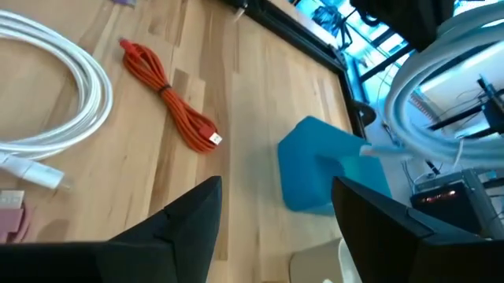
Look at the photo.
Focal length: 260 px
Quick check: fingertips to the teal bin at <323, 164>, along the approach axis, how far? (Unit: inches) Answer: 11.9
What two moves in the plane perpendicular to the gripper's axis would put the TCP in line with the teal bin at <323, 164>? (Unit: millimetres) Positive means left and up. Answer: (-102, -135)
